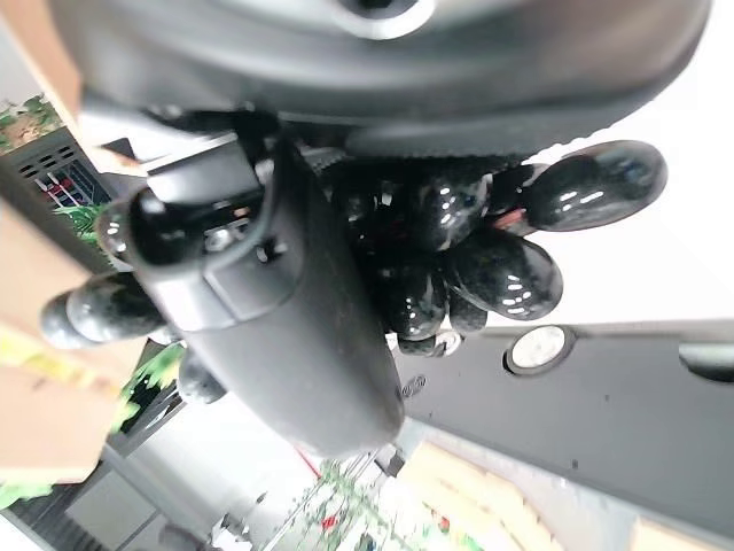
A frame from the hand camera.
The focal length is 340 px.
Question: Does the gap between the lens and the surface at (444, 224) exceed 3.4cm?
1. Yes
2. No
Answer: 1

Question: Is the surface at (365, 393) in front of the surface at (476, 488), as seen from the camera?
1. No
2. Yes
Answer: 2

Question: what depth is the surface at (107, 302) at
1. 17cm
2. 9cm
Answer: 2

Question: the surface at (516, 533) further from lens than the surface at (462, 125)
1. Yes
2. No
Answer: 1

